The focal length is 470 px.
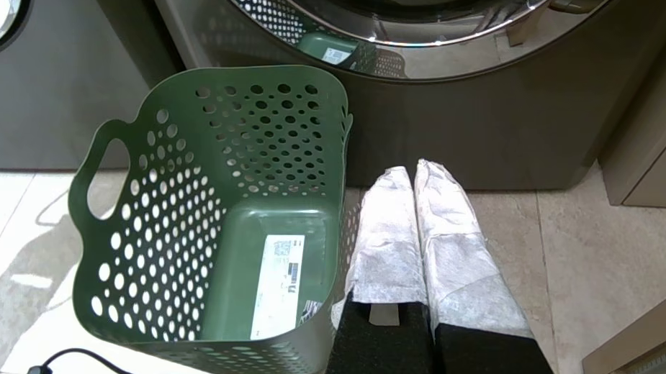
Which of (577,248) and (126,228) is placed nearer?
(126,228)

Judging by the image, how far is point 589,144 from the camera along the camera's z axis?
2.338 ft

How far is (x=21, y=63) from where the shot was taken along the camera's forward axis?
2.448ft

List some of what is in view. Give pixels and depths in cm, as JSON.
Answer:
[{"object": "laundry basket", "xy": [128, 224], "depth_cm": 58.9}]

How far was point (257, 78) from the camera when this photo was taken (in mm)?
666

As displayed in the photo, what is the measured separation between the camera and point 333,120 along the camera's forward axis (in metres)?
0.69

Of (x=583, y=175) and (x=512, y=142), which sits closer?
(x=512, y=142)

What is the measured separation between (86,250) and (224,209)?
0.35 meters

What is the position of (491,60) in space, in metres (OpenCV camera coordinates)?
(0.202, -0.161, 0.579)

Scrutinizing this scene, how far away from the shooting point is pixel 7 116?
0.85 meters

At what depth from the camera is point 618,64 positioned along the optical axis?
0.58 meters

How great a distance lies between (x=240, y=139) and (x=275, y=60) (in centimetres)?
15.7

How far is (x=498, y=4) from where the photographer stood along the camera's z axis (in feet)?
1.77

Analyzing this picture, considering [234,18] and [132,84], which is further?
[132,84]

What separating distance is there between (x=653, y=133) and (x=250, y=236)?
2.249ft

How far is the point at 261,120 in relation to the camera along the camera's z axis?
732 mm

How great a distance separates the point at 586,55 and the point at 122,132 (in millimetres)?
582

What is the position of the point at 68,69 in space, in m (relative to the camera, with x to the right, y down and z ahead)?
(-0.402, -0.180, 0.752)
